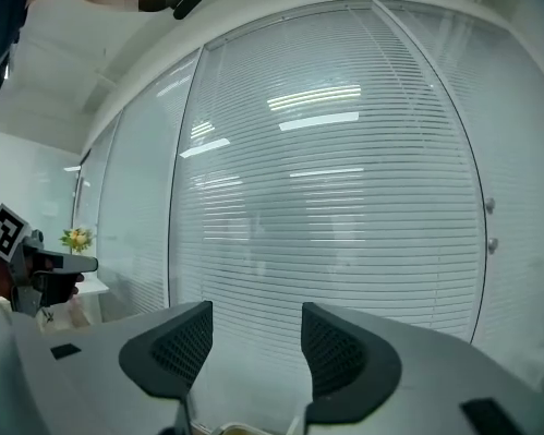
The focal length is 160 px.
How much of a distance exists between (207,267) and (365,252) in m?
0.471

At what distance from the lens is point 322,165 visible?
406mm

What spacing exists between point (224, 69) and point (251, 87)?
0.239m

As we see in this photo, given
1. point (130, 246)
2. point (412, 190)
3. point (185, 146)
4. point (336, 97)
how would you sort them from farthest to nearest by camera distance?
point (130, 246), point (185, 146), point (336, 97), point (412, 190)

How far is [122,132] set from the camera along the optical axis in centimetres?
84.7

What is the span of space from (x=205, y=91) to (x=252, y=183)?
529mm

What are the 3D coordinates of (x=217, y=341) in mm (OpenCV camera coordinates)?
(-192, 451, 496)

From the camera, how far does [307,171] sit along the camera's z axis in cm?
41.7

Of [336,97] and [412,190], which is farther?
[336,97]

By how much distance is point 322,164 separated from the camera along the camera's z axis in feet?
1.331

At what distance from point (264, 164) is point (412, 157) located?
1.291 feet

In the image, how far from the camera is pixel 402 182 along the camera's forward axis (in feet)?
1.090

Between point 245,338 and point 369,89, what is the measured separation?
84.3 cm

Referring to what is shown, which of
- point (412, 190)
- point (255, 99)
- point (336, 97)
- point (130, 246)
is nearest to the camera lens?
point (412, 190)

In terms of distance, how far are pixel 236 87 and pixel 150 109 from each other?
2.052 feet

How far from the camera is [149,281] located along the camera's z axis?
2.036ft

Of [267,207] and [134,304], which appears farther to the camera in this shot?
[134,304]

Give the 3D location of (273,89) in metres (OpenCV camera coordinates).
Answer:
(0.008, -0.429, 0.472)

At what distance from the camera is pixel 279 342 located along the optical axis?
0.416 metres

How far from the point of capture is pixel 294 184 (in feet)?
1.402

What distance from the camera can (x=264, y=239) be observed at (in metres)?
0.449

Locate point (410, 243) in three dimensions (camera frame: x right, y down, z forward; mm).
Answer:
(319, 61, 317)
